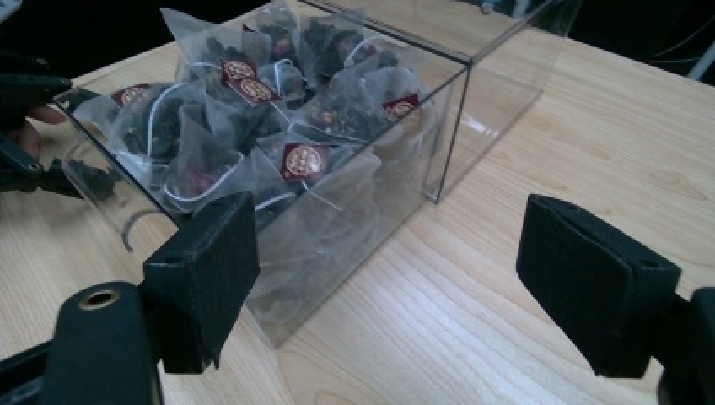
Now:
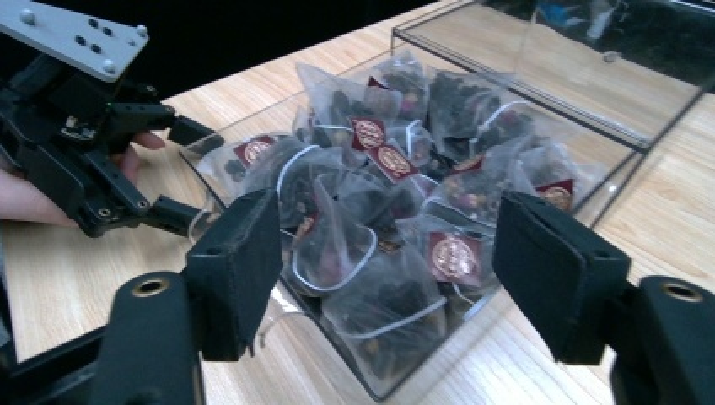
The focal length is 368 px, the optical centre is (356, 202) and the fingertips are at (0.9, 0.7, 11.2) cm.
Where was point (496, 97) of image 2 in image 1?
[360, 35]
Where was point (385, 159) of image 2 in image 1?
[246, 88]
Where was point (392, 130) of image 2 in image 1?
[263, 70]
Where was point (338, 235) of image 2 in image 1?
[201, 154]
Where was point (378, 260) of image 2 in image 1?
[238, 171]
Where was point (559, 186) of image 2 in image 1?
[405, 101]
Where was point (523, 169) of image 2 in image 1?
[366, 86]
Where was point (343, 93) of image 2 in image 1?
[216, 40]
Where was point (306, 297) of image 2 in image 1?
[179, 215]
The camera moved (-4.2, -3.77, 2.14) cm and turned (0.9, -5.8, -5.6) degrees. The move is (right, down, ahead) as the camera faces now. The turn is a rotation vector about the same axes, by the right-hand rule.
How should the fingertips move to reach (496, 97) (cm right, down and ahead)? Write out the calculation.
In image 1: (360, 35)
Lens distortion: small
Corrected for the turn = (360, 35) rotated by (-0.9, 5.8, 5.6) degrees = (413, 44)
Shift in x = 413 − 496 = -83 px
Pixels from centre = 413 − 356 = 57 px
Depth = (focal length × move right − pixels from centre × move ahead) / shift = (368 × (-4.2) − 57 × 2.14) / (-83) = (-1545.6 − 121.98) / (-83) = -1667.58 / (-83) = 20.1 cm
Right of the camera = (x − centre x) × depth / focal length = (496 − 356) × 20.1 / 368 = 7.6 cm
Down from the camera = (y − centre y) × depth / focal length = (97 − 202) × 20.1 / 368 = -5.7 cm
Offset = (right, down, depth) − fingertips = (7.6, -5.7, 20.1) − (0.9, 0.7, 11.2) = (6.7, -6.4, 8.9) cm
Between the fingers? no
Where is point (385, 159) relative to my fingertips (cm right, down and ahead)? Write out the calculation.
In image 1: (246, 88)
Lens distortion: small
Corrected for the turn = (246, 88) rotated by (-0.9, 5.8, 5.6) degrees = (297, 89)
Shift in x = 297 − 385 = -88 px
Pixels from centre = 297 − 356 = -59 px
Depth = (focal length × move right − pixels from centre × move ahead) / shift = (368 × (-4.2) − (-59) × 2.14) / (-88) = (-1545.6 − (-126.26)) / (-88) = -1419.34 / (-88) = 16.1 cm
Right of the camera = (x − centre x) × depth / focal length = (385 − 356) × 16.1 / 368 = 1.3 cm
Down from the camera = (y − centre y) × depth / focal length = (159 − 202) × 16.1 / 368 = -1.9 cm
Offset = (right, down, depth) − fingertips = (1.3, -1.9, 16.1) − (0.9, 0.7, 11.2) = (0.4, -2.6, 4.9) cm
Between the fingers? no
